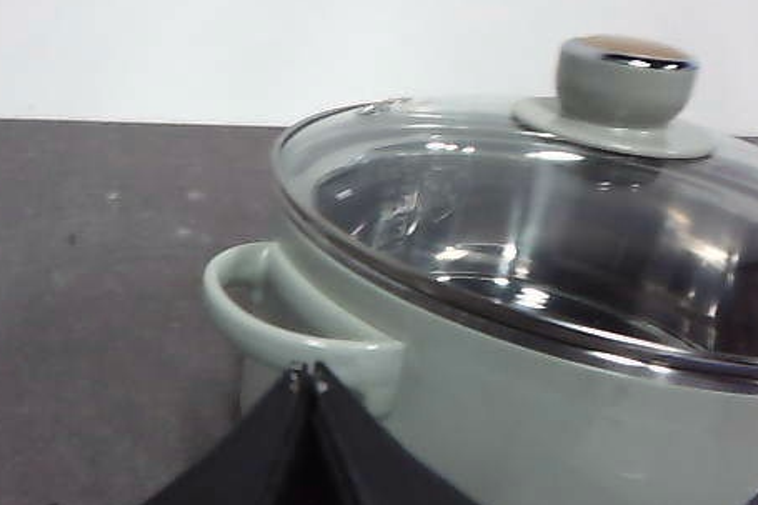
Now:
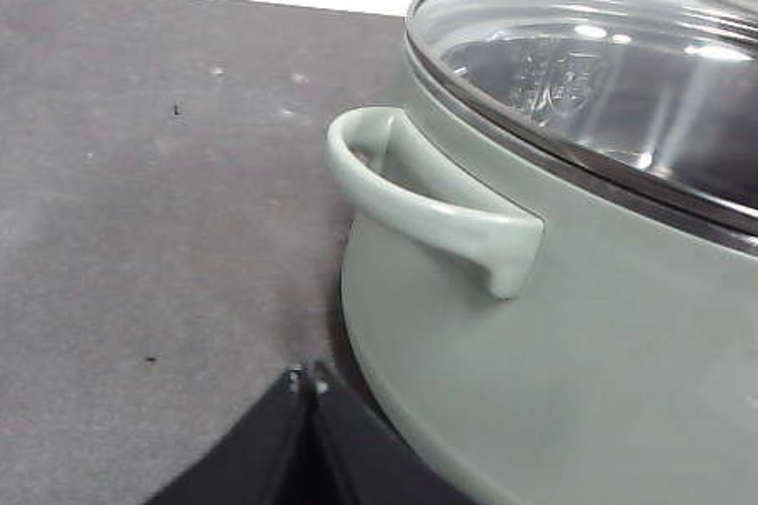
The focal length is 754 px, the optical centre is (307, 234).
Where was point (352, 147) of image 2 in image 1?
[229, 283]
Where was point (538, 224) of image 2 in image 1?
[400, 347]
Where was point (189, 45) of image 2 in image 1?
[83, 172]
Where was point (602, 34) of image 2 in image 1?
[453, 148]
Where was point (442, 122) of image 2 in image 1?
[310, 255]
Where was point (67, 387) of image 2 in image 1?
out of view
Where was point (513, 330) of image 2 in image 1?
hidden
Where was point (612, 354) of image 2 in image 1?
[477, 459]
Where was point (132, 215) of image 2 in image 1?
[29, 355]
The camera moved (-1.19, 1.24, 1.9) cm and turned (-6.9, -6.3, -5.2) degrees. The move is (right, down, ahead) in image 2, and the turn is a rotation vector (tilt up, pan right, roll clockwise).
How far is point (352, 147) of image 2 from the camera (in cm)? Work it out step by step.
Same point in image 1: (229, 283)
Lens distortion: small
Corrected for the turn = (229, 283) rotated by (6.9, 6.3, 5.2) degrees = (312, 189)
Parallax in y = 189 − 147 = 42 px
Pixels from centre = 189 − 234 = -45 px
Depth = (focal length × move down − pixels from centre × move ahead) / parallax = (754 × 1.24 − (-45) × 1.9) / 42 = (934.96 − (-85.5)) / 42 = 1020.46 / 42 = 24.3 cm
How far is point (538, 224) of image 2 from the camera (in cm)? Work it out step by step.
Same point in image 1: (400, 347)
Lens distortion: small
Corrected for the turn = (400, 347) rotated by (6.9, 6.3, 5.2) degrees = (477, 268)
Parallax in x = 477 − 538 = -61 px
Pixels from centre = 477 − 307 = 170 px
Depth = (focal length × move right − pixels from centre × move ahead) / parallax = (754 × (-1.19) − 170 × 1.9) / (-61) = (-897.26 − 323) / (-61) = -1220.26 / (-61) = 20.0 cm
